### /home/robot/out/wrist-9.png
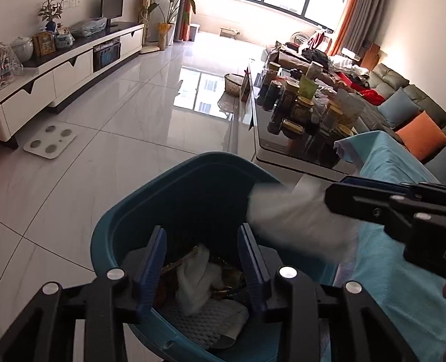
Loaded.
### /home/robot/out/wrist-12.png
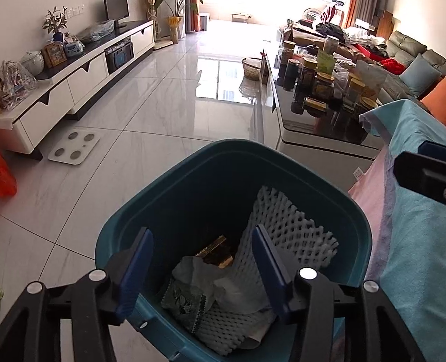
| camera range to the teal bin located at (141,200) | 0.18 meters. |
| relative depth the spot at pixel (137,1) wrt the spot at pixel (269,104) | 0.89 meters. |
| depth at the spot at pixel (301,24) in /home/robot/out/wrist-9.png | 3.74 meters. |
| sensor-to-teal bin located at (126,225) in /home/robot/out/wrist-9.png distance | 0.17 meters. |
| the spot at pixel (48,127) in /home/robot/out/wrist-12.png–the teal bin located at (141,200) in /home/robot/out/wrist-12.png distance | 1.30 meters. |
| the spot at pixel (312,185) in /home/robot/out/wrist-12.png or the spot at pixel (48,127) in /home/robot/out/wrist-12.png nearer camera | The spot at pixel (312,185) in /home/robot/out/wrist-12.png. |
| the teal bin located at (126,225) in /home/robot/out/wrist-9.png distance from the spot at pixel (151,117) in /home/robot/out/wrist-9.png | 1.39 meters. |
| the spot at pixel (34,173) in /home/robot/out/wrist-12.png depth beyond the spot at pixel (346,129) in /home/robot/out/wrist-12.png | 0.17 meters. |
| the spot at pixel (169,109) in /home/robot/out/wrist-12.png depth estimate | 1.44 meters. |
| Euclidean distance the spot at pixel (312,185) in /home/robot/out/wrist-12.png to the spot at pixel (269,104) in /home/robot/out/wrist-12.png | 1.02 meters. |
